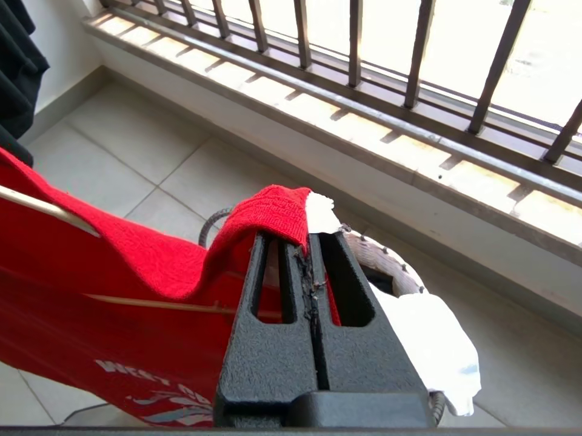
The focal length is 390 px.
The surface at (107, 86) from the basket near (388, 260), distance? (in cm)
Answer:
138.1 cm
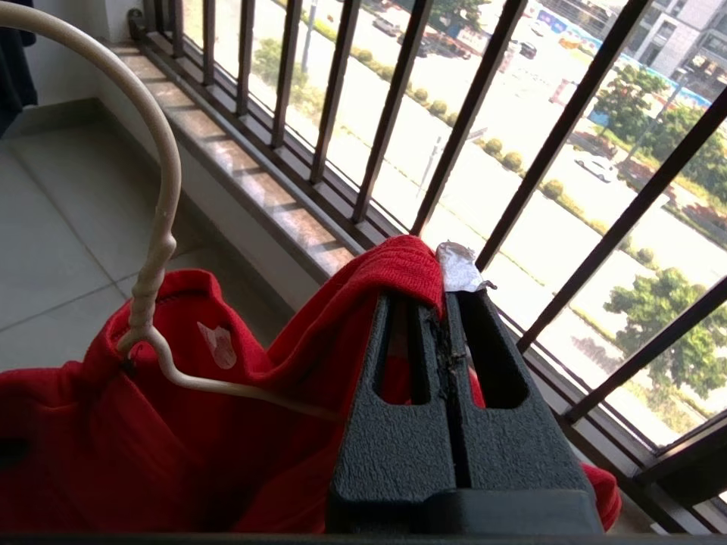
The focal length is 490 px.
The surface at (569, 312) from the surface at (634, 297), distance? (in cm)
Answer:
10.6 cm
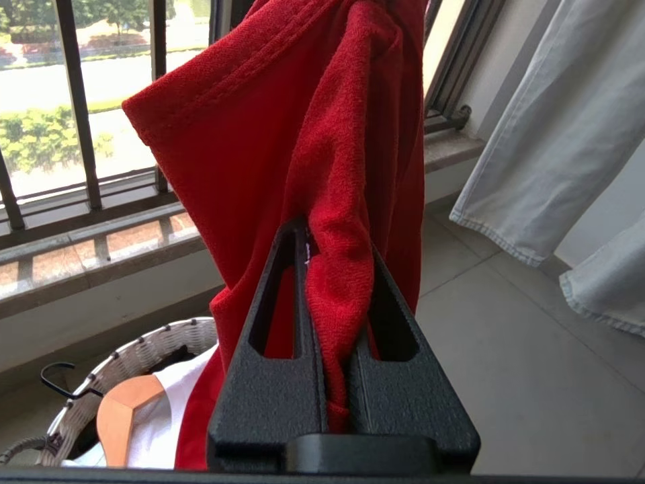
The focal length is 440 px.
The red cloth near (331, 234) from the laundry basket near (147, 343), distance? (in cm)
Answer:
58.5 cm
